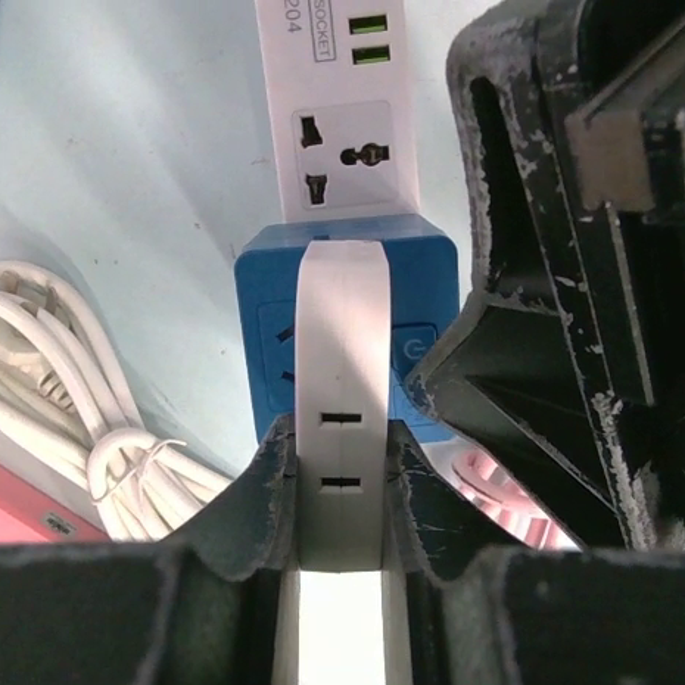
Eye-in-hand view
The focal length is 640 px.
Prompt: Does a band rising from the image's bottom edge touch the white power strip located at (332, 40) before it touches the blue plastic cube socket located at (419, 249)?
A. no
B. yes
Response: A

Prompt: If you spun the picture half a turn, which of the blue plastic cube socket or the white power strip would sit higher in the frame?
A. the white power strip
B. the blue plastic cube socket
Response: B

